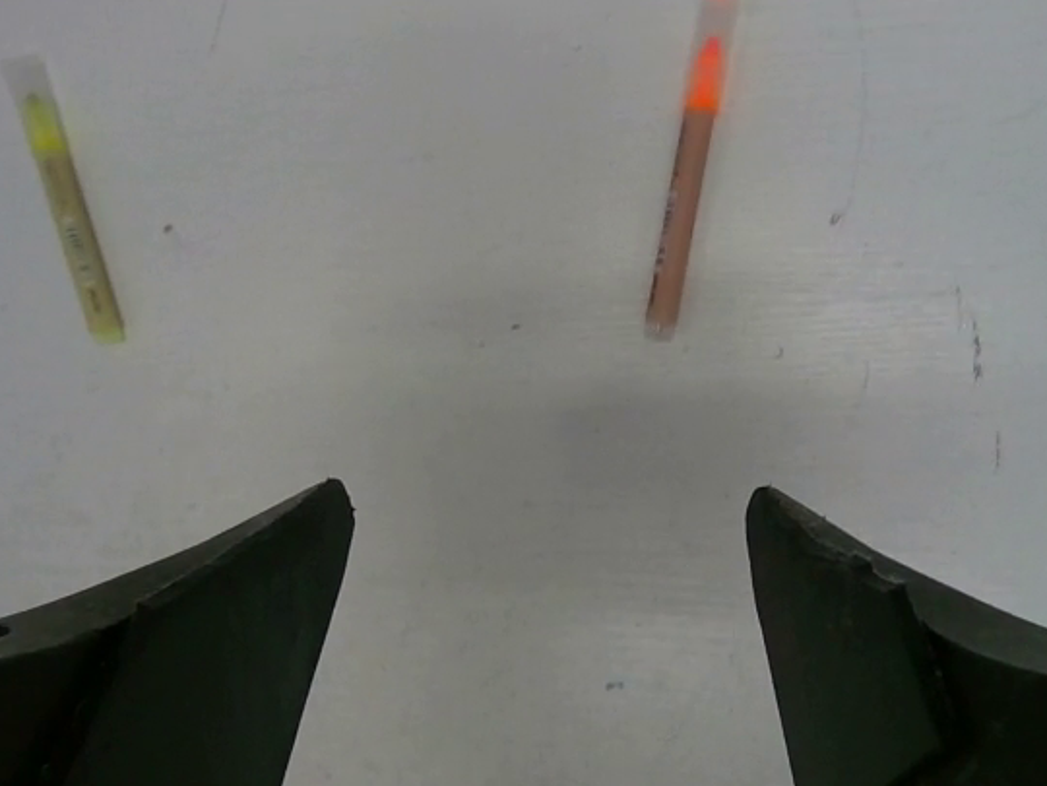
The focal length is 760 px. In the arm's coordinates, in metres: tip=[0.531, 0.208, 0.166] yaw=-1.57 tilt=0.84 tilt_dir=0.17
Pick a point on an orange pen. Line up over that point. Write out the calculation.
Orange pen: pixel (708, 61)
Where the gripper would land: (632, 440)
Gap right in the image ~ 0.027 m
Gap up in the image ~ 0.139 m
Image right, in the arm's axes = (cos(yaw), sin(yaw)) = (cos(-1.57), sin(-1.57)) = (0.001, -1.000)
Image up, in the arm's axes = (-sin(yaw), cos(yaw)) = (1.000, 0.001)
Move = gap right * image right + gap up * image up = 0.027 * (0.001, -1.000) + 0.139 * (1.000, 0.001) = (0.139, -0.027) m
New position = tip + move = (0.531, 0.208) + (0.139, -0.027) = (0.670, 0.181) m
Distance to move = sqrt(0.139**2 + (-0.027)**2) = 0.142 m
Lined up before moving (within 0.02 m)? 0.142 >= 0.02, so no
